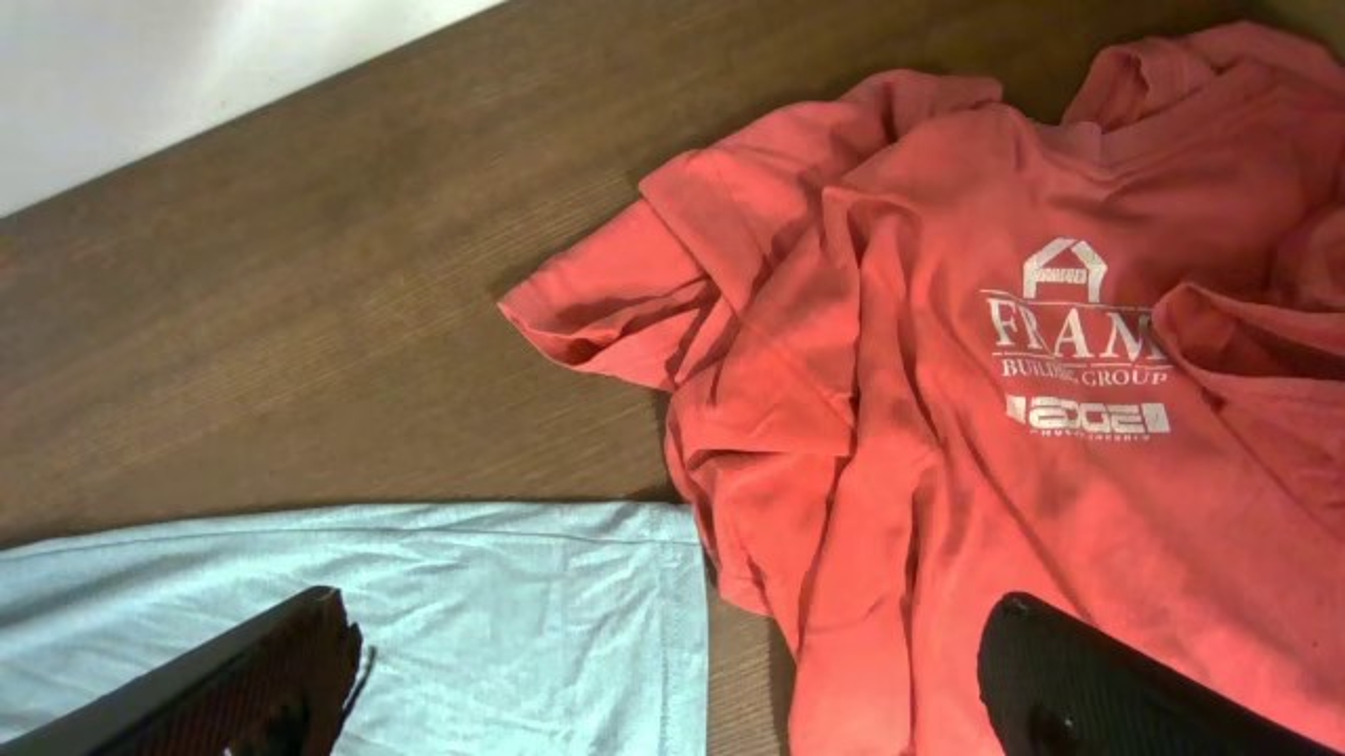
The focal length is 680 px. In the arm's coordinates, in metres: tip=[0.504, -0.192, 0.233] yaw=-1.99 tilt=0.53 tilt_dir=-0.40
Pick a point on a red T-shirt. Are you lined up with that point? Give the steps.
Red T-shirt: pixel (978, 316)
Going straight down, the gripper lands at: (674, 497)
Gap right in the picture ≈ 0.136 m
Gap up in the picture ≈ 0.083 m
Picture right, in the arm's axes = (cos(yaw), sin(yaw)) = (cos(-1.99), sin(-1.99)) = (-0.407, -0.913)
Picture up, in the arm's axes = (-sin(yaw), cos(yaw)) = (0.913, -0.407)
Move = gap right × picture right + gap up × picture up = 0.136 × (-0.407, -0.913) + 0.083 × (0.913, -0.407) = (0.020, -0.158) m
Goal = tip + move = (0.504, -0.192) + (0.020, -0.158) = (0.524, -0.350) m
Distance to move = √(0.020² + (-0.158)²) = 0.159 m
Lined up (within 0.02 m)? 0.159 ≥ 0.02, so no
